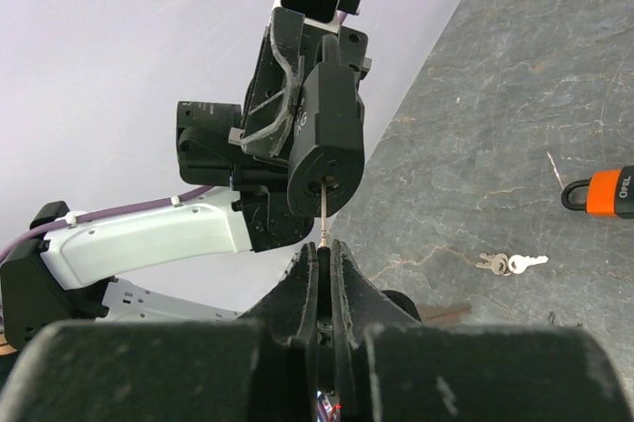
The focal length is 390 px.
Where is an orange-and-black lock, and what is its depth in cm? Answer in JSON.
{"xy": [618, 187], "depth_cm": 34.3}
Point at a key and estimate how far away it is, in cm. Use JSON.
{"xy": [518, 262], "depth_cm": 42.0}
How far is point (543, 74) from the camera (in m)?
0.491
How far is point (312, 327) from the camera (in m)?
0.074
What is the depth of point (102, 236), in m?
0.349
